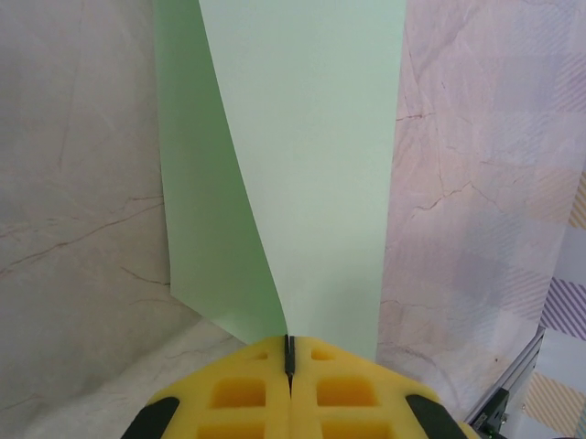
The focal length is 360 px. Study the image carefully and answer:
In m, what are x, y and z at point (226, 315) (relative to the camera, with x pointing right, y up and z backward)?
(-0.018, -0.028, -0.107)

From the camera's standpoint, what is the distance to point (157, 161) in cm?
8.6

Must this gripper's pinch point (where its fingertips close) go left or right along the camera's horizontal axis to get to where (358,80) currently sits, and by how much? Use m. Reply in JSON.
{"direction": "right", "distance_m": 0.025}

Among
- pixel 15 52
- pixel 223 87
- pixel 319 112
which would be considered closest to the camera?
pixel 15 52

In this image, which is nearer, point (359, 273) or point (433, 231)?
point (359, 273)

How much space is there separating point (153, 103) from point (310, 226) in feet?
0.225

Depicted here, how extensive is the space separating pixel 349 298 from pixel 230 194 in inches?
3.25

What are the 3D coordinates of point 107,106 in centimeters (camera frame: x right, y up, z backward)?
(-3.8, 2.4, -7.6)

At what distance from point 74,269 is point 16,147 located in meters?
0.028

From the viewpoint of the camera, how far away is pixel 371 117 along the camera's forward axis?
0.139m

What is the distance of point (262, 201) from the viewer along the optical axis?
113 mm

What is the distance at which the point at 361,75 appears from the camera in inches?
5.09

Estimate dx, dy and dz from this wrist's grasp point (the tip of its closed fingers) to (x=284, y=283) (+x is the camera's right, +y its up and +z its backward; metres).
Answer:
(-0.002, 0.013, -0.035)

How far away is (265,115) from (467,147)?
15.2 cm

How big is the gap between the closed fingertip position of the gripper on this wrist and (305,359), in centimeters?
1.8

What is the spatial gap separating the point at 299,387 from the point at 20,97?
0.074 metres

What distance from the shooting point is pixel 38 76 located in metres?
0.067

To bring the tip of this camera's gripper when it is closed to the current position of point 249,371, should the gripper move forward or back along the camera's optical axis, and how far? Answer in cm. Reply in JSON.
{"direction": "back", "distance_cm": 2.2}

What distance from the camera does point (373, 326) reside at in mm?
179

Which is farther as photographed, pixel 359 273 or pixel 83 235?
pixel 359 273

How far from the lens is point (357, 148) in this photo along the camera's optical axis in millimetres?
137

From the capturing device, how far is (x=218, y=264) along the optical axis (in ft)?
0.330

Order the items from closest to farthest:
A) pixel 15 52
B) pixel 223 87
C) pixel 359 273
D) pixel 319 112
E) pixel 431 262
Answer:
pixel 15 52 < pixel 223 87 < pixel 319 112 < pixel 359 273 < pixel 431 262

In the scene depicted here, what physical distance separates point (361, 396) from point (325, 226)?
73 mm

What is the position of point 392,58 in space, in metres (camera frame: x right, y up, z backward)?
(0.041, 0.063, -0.139)

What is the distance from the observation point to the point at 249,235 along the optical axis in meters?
0.110

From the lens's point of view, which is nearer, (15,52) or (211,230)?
(15,52)
